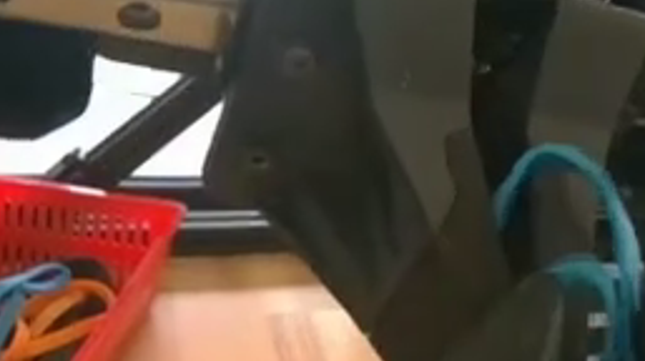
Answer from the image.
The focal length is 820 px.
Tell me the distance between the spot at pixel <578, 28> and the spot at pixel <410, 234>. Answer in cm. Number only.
4.5

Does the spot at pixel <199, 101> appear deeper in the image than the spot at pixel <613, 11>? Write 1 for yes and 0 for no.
1

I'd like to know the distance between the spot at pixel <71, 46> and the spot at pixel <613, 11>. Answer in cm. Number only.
8.9

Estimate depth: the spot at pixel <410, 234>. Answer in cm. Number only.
11.8

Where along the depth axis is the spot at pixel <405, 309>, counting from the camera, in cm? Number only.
12.1

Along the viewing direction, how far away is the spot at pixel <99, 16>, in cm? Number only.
13.4

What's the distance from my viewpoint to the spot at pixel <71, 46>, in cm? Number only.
14.4

